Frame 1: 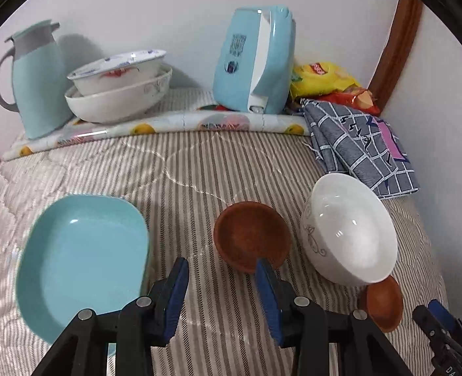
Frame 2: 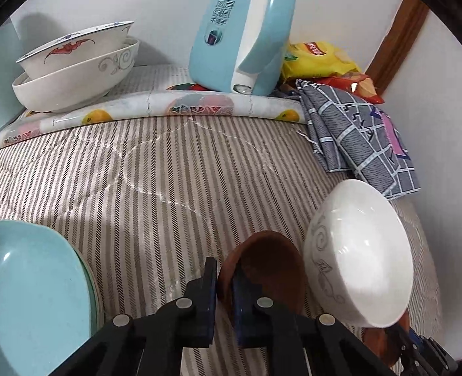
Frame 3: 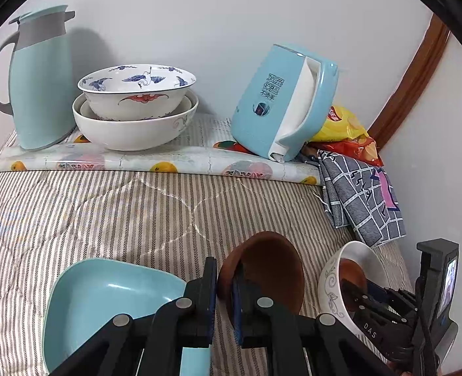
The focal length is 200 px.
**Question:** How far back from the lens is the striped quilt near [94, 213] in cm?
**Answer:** 19.9 cm

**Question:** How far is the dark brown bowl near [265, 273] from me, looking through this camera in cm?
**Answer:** 12.2 cm

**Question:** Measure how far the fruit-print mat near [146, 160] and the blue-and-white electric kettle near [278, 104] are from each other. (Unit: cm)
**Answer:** 20.9 cm

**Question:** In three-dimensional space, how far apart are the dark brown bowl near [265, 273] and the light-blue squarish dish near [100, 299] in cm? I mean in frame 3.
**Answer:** 14.8 cm

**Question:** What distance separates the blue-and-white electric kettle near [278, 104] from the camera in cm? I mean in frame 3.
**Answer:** 29.1 cm

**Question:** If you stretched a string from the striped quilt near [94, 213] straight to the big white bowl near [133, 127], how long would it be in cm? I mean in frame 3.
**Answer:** 11.1 cm

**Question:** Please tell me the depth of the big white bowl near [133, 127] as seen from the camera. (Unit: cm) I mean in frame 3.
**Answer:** 20.5 cm

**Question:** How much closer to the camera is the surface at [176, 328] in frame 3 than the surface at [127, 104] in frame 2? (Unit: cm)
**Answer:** 13.8 cm

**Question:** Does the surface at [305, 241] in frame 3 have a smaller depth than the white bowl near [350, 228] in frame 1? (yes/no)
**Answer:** No

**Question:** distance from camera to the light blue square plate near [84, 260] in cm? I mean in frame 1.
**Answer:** 14.9 cm

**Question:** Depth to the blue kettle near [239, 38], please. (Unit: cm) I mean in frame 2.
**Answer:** 20.4 cm

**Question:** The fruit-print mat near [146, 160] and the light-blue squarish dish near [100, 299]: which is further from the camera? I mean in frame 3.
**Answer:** The fruit-print mat

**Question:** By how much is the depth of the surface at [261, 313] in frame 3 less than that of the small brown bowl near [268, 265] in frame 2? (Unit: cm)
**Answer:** 6.1 cm

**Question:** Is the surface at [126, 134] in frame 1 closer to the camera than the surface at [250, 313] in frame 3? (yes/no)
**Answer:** No

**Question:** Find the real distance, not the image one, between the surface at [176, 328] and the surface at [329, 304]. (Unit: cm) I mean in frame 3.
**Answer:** 19.0 cm

